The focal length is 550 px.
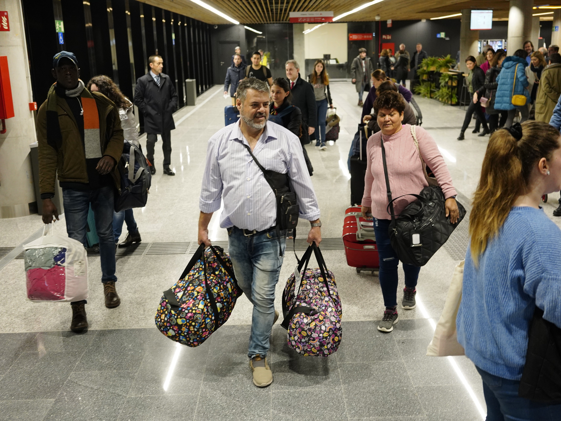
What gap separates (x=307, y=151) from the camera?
10.1 m

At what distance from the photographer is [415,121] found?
17.6 ft

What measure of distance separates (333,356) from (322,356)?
21 centimetres

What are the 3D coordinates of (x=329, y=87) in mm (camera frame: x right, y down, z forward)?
(2315, -5766, 25678)

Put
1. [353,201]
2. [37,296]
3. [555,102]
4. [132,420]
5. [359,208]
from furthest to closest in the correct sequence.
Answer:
[555,102] > [353,201] > [359,208] > [37,296] > [132,420]

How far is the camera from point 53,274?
11.3ft

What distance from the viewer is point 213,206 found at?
3.09m

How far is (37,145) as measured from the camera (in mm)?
5913

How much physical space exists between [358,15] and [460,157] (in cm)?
1851

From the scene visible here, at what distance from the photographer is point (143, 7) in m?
14.6

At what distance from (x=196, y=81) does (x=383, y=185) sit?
2179cm

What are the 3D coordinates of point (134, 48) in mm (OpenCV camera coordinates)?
(-3748, -4163, 14172)

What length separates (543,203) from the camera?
652 cm

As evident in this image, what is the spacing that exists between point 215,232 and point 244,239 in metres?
2.85

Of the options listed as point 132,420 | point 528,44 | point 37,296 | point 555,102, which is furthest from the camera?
point 528,44

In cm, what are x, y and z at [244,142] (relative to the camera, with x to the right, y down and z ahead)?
(-19, -36, 291)

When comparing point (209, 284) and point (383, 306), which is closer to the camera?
point (209, 284)

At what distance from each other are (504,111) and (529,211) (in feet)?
31.8

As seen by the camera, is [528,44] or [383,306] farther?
[528,44]

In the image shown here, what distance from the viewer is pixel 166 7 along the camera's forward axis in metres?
15.8

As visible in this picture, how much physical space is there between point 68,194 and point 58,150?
0.30 meters

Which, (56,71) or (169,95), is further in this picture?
(169,95)

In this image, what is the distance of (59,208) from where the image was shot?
6491 millimetres
